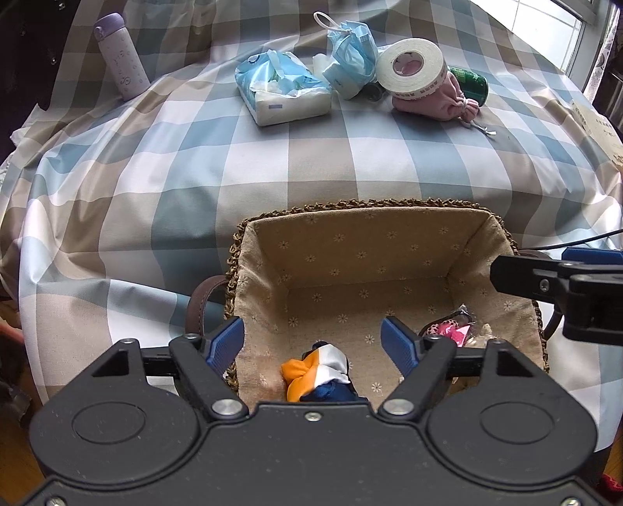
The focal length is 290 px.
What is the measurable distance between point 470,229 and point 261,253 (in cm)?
18.4

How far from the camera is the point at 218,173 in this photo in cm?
25.8

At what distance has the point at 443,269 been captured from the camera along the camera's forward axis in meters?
0.278

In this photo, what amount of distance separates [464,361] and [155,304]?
20.8 centimetres

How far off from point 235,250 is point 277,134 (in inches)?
6.01

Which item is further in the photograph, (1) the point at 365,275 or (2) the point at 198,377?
(1) the point at 365,275

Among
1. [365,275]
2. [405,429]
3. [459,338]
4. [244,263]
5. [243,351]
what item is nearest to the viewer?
[405,429]

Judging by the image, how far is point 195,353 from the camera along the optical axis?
3.32 inches

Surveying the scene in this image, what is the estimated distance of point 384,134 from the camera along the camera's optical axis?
0.290 m

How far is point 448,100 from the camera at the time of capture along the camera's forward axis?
286mm

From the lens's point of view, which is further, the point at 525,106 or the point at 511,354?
the point at 525,106

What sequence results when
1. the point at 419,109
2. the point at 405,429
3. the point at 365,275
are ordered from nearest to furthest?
the point at 405,429 → the point at 365,275 → the point at 419,109

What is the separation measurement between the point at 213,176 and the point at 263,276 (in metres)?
0.111

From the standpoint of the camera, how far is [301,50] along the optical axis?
0.435 m

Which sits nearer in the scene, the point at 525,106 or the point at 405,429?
the point at 405,429

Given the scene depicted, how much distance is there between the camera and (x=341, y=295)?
0.908 ft

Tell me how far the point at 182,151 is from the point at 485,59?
2.161 feet

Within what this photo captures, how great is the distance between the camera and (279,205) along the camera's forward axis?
0.242 meters

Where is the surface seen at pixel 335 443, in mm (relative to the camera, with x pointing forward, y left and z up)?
(49, -4, -38)

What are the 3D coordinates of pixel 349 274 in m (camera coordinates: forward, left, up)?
(0.271, -0.033, -0.020)

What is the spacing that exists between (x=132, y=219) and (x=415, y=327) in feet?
0.935

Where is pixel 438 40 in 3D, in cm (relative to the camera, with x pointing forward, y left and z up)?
(46.0, -26.8, 46.1)

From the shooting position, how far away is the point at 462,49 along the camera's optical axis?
464 millimetres
